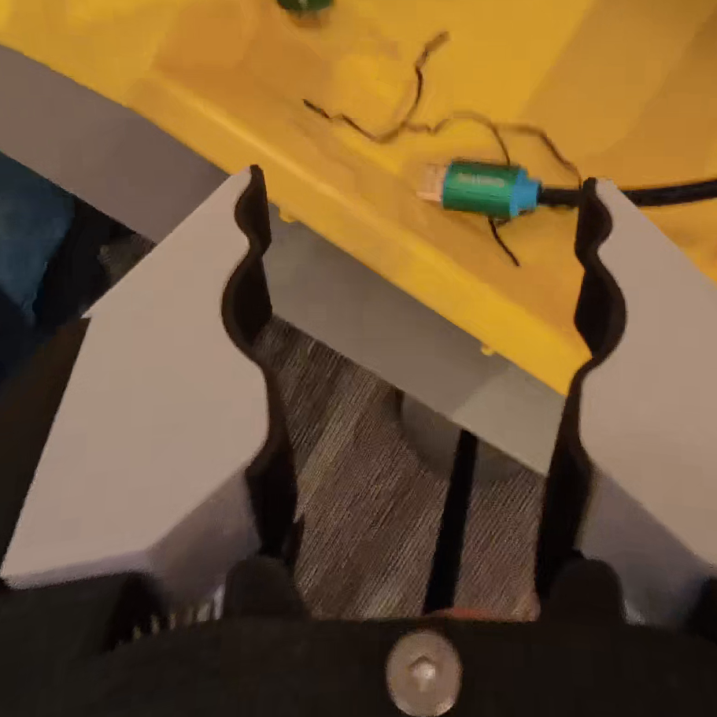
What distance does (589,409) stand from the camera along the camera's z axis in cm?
7.7

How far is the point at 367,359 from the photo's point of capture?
10.21 inches

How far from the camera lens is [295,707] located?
54mm

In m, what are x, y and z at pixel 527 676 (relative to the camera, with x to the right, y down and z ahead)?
(0.014, 0.024, 0.054)

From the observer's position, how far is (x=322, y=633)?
58 millimetres

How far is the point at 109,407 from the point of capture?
8.2 cm

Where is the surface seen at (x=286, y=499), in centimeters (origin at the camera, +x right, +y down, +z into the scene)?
(-0.8, 1.6, 8.2)

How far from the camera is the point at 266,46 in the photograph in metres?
0.218

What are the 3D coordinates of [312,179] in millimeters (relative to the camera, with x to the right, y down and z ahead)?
(-13, -55, 186)

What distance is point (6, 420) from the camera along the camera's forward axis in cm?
8.2

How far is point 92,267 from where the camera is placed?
48.8 cm

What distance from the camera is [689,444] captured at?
0.239ft
